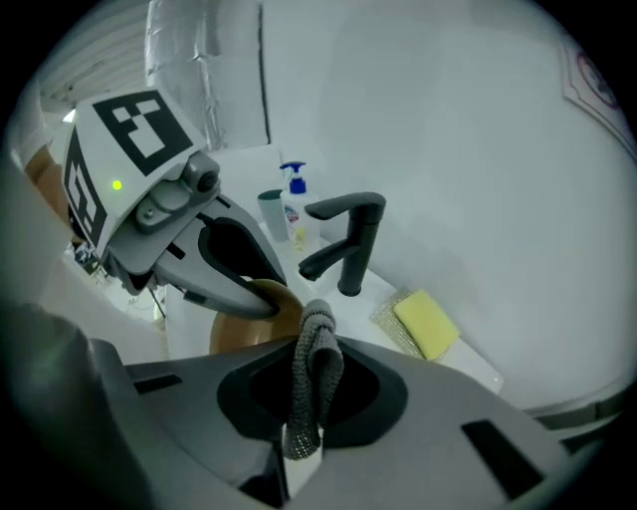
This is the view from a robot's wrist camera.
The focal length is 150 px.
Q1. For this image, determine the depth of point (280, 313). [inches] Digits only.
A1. 5.3

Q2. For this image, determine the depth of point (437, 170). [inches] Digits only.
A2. 6.1

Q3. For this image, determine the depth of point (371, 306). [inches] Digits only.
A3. 10.0

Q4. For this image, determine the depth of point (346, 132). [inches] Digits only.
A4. 9.1

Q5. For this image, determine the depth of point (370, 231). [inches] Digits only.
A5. 7.1

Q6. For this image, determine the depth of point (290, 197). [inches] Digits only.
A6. 10.4

